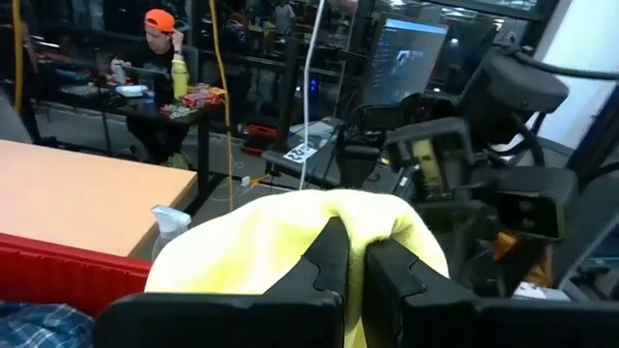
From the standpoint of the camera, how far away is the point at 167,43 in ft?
6.853

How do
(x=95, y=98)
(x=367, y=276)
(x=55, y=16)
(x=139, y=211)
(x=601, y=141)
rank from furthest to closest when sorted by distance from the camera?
(x=55, y=16) → (x=95, y=98) → (x=139, y=211) → (x=601, y=141) → (x=367, y=276)

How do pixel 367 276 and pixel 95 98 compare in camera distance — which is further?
pixel 95 98

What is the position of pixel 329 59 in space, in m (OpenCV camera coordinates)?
(0.173, -1.200, 3.187)

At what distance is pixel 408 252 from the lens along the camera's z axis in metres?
0.076

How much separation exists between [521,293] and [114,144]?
2.969 metres

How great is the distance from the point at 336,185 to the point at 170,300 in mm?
980

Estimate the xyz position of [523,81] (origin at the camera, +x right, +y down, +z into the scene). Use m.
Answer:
(0.164, -0.074, 0.241)

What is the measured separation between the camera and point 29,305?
49.1 centimetres

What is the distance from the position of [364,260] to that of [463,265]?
0.559 ft

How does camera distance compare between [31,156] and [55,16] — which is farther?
[55,16]

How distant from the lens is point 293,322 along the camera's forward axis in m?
0.035

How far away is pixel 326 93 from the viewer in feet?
10.576

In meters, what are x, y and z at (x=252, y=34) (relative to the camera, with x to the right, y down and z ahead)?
(-0.637, -1.530, 3.339)

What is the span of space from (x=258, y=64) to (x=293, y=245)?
3485 mm

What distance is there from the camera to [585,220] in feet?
3.614

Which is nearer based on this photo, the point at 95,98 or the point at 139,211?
the point at 139,211

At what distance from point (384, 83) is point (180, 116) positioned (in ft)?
4.183

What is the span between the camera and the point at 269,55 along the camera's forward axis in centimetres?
340.6

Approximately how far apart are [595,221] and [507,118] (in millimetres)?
1183

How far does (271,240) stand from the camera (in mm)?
113

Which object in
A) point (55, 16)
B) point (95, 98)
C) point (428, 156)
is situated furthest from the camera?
point (55, 16)

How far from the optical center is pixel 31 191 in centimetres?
85.5
